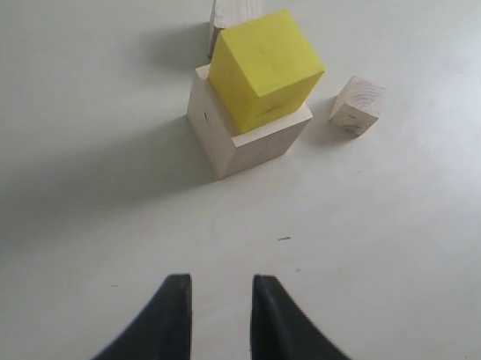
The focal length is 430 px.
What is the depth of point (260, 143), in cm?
37.8
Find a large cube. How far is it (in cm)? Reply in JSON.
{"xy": [234, 151], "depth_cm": 36.6}
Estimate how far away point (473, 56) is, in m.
0.542
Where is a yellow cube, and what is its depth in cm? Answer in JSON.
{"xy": [265, 69], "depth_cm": 31.3}
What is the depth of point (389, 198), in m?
0.455
